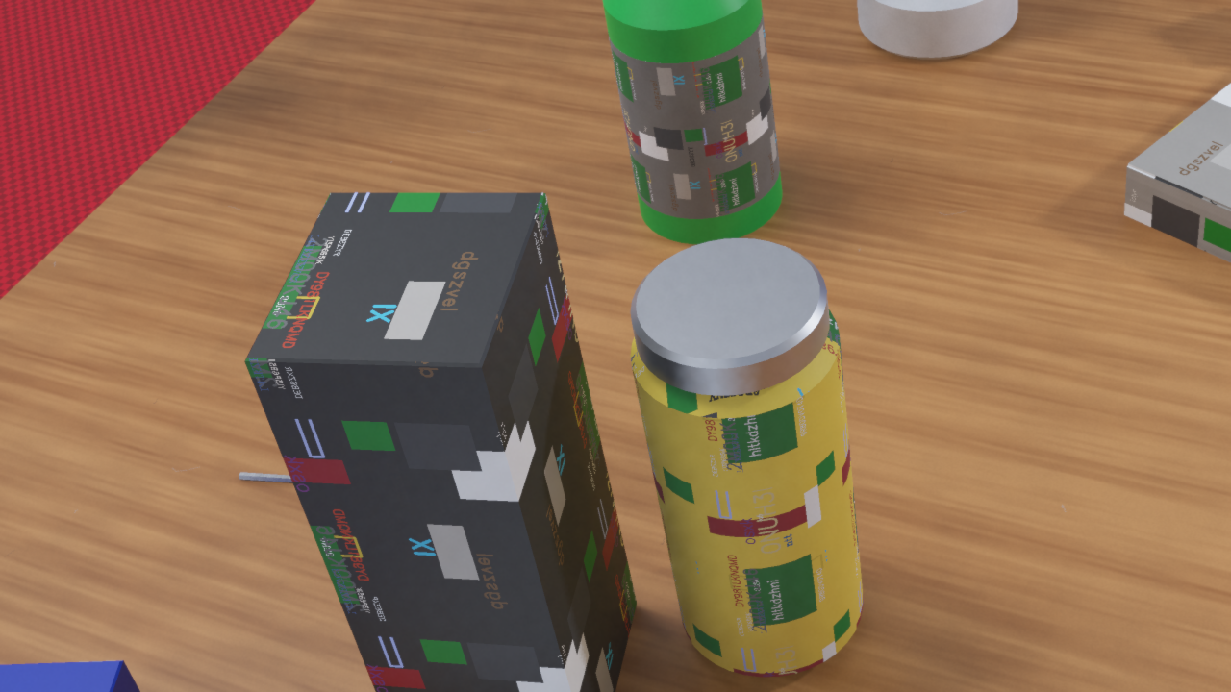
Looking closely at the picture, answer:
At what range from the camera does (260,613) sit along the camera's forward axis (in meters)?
0.68

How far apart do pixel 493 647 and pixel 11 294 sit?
0.41 meters

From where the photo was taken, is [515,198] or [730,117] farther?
[730,117]

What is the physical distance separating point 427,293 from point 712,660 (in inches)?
7.71

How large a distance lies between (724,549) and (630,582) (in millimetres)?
80

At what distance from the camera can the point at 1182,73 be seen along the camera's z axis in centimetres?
84.6

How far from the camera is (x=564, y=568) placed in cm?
55.4

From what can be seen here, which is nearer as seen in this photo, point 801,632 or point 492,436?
point 492,436

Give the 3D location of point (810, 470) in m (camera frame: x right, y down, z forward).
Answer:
(0.061, 0.039, 0.551)

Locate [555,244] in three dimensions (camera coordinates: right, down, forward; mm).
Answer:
(-18, -31, 536)

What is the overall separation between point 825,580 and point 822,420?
0.07 m

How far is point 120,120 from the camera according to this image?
2334 mm

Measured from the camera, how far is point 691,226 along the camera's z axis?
79.8cm

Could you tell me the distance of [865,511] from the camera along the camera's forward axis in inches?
26.33

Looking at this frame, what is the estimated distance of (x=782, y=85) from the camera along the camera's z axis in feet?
2.92

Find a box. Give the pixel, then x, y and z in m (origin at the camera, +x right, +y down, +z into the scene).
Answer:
(448, 444), at (-0.047, 0.028, 0.495)

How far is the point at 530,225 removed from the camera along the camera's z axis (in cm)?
51.3

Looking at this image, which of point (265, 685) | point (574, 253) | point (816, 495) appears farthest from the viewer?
point (574, 253)
